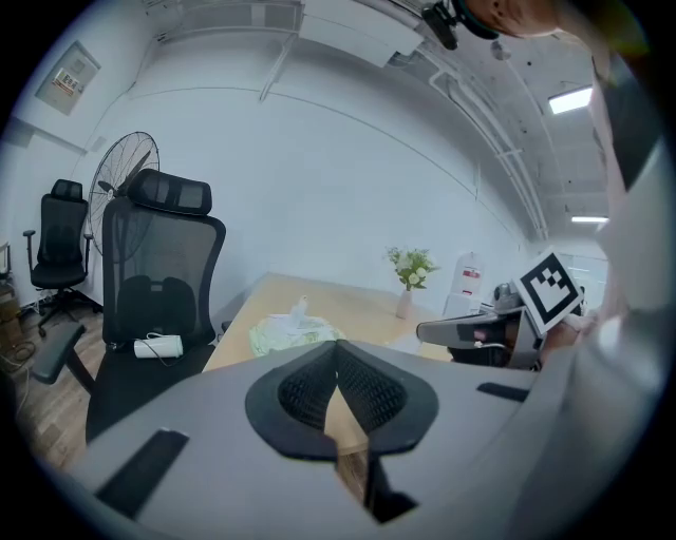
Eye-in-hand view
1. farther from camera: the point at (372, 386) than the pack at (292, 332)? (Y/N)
N
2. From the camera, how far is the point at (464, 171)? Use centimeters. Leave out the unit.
152.5
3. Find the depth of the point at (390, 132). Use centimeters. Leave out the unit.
116.1
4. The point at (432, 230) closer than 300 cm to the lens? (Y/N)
Y
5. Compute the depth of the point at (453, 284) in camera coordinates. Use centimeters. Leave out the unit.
160.1
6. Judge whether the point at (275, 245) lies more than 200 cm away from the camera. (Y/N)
N
